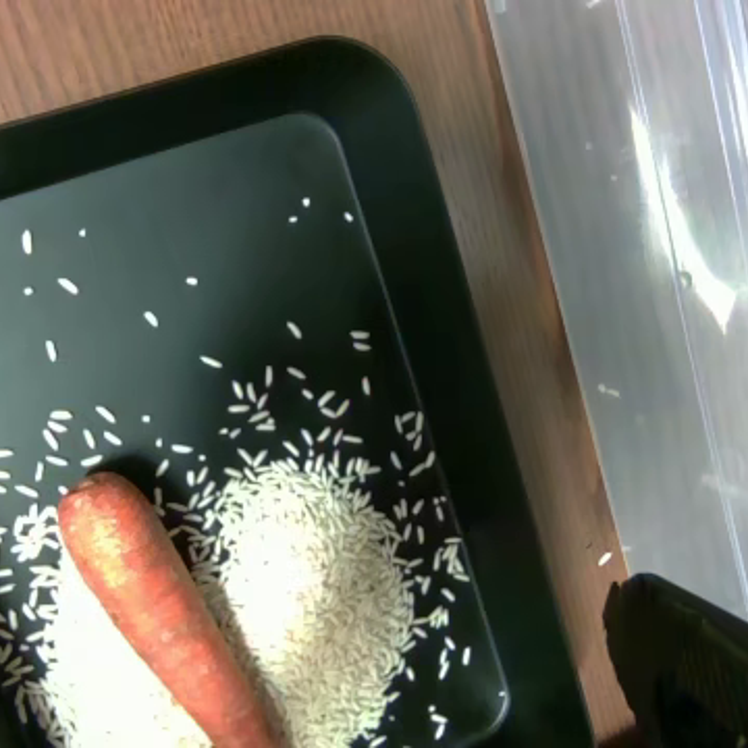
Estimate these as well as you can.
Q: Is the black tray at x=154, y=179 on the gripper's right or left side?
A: left
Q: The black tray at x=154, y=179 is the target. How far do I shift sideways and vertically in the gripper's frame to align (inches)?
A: left 1.7 in, up 1.3 in
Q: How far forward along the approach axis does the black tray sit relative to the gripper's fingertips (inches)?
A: 5.9 in
